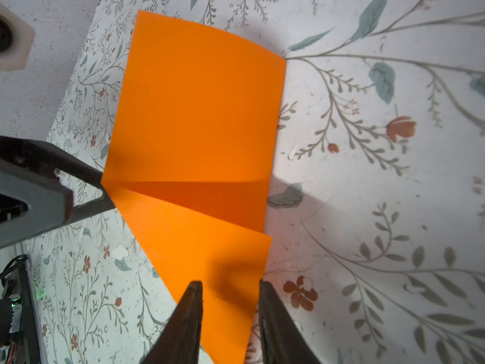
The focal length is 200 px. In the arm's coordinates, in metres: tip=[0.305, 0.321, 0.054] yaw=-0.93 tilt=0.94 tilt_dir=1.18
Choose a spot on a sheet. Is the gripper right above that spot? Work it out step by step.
Sheet: pixel (193, 110)
Spot straight below the gripper: (245, 287)
Offset right in the picture ≈ -0.019 m
Offset up in the picture ≈ 0.094 m
Picture right, in the arm's axes = (cos(yaw), sin(yaw)) = (cos(-0.93), sin(-0.93)) = (0.598, -0.802)
Picture up, in the arm's axes = (-sin(yaw), cos(yaw)) = (0.802, 0.598)
Move = offset right × picture right + offset up × picture up = -0.019 × (0.598, -0.802) + 0.094 × (0.802, 0.598) = (0.064, 0.071) m
New position = tip + move = (0.305, 0.321) + (0.064, 0.071) = (0.369, 0.392) m
Distance to move = √(0.064² + 0.071²) = 0.096 m
Lined up (within 0.02 m)? 0.096 ≥ 0.02, so no
